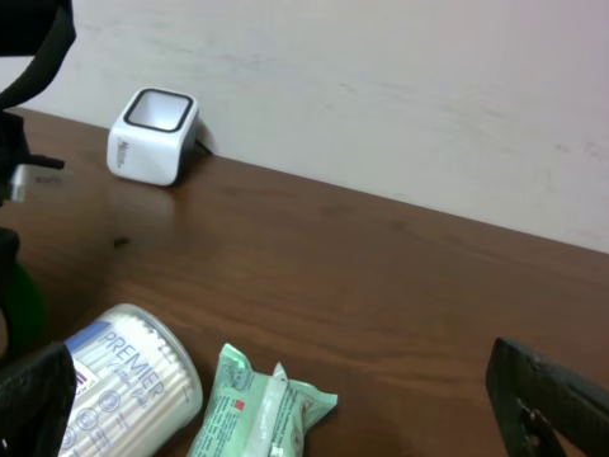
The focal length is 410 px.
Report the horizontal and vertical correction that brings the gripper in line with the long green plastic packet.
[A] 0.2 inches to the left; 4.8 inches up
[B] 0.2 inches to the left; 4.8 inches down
B
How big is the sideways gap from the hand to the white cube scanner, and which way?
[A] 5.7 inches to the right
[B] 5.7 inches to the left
B
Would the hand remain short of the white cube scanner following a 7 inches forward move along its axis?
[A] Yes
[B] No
A
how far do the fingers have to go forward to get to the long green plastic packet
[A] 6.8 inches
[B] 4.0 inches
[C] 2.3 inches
B
